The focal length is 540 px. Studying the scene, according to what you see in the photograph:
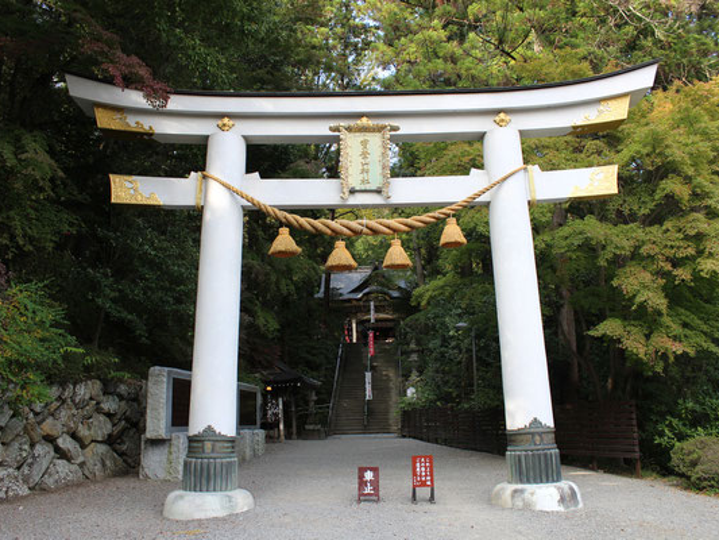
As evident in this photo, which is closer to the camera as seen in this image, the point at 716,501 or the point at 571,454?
the point at 716,501

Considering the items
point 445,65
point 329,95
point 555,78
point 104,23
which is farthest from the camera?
point 445,65

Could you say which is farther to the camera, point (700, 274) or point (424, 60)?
point (424, 60)

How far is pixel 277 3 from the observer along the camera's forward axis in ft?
46.2

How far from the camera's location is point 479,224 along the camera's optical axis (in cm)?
867

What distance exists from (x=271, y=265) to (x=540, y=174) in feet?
28.6

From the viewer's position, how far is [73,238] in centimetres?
936

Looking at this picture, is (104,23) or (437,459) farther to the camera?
(437,459)

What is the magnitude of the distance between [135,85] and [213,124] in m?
0.96

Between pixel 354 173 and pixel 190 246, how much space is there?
479cm

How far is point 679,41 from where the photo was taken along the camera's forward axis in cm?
1252

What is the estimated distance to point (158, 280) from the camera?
9438 mm

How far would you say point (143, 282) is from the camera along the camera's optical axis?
918cm

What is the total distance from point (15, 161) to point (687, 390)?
37.4ft

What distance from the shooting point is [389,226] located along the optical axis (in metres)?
6.11

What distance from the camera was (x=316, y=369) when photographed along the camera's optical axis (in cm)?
2325

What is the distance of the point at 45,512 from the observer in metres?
5.70

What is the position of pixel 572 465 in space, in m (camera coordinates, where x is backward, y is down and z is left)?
(-10.17, 3.69, -4.03)

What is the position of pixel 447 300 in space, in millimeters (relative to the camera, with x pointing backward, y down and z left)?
(-17722, 1003, -2894)

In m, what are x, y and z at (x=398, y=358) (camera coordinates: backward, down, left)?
(-25.06, 4.13, -1.82)

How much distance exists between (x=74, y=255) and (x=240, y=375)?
5633mm

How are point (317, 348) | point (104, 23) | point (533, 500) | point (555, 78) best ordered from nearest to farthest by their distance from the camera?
point (533, 500) → point (104, 23) → point (555, 78) → point (317, 348)

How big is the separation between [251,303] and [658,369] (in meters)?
9.54
